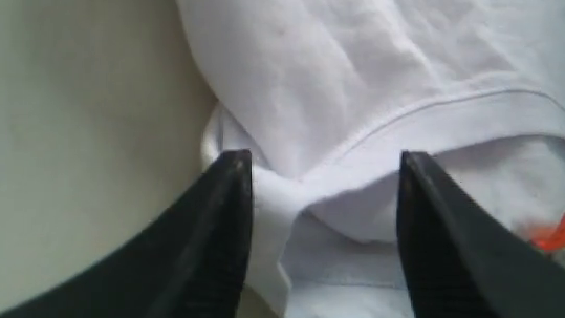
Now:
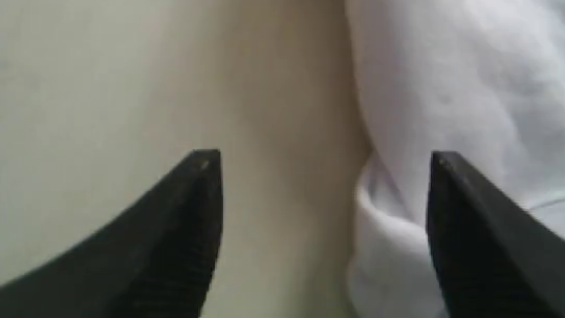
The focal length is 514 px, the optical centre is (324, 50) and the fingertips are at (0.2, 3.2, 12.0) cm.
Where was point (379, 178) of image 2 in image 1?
[226, 122]
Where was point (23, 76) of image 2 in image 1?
out of view
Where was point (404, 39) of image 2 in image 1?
out of view
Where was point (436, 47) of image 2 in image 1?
out of view
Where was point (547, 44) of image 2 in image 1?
out of view
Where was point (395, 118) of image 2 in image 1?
[231, 56]
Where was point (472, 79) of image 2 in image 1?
[300, 12]
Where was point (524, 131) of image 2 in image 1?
[357, 59]
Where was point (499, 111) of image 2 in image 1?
[331, 42]
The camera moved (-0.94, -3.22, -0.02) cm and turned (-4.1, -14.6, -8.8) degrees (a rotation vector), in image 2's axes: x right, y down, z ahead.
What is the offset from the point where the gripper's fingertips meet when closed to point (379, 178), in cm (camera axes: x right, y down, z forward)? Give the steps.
Match in image 1: (226, 122)
Lens distortion: small
With the camera's turn undone = (226, 122) rotated by (4.1, 14.6, 8.8) degrees = (351, 78)
Parallax in y = 78 - 178 = -100 px
Pixels from centre = 78 - 50 = 28 px
Depth = (focal length * move down - pixels from centre * move ahead) / parallax = (514 * (-3.22) - 28 * (-0.02)) / (-100) = (-1655.08 - (-0.56)) / (-100) = -1654.52 / (-100) = 16.5 cm
Right of the camera = (x - centre x) * depth / focal length = (379 - 324) * 16.5 / 514 = 1.8 cm
Down from the camera = (y - centre y) * depth / focal length = (178 - 50) * 16.5 / 514 = 4.1 cm
Offset = (right, down, depth) - fingertips = (1.8, 4.1, 16.5) - (0.2, 3.2, 12.0) = (1.6, 0.9, 4.5) cm
Between the fingers? no
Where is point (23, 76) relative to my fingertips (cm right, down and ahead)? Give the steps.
Match in image 1: out of view, so can't triangulate
Estimated depth: about 15.7 cm
Right of the camera = (x - centre x) * depth / focal length = (23 - 324) * 15.7 / 514 = -9.2 cm
Down from the camera = (y - centre y) * depth / focal length = (76 - 50) * 15.7 / 514 = 0.8 cm
Offset = (right, down, depth) - fingertips = (-9.2, 0.8, 15.7) - (0.2, 3.2, 12.0) = (-9.4, -2.4, 3.7) cm
Between the fingers? no
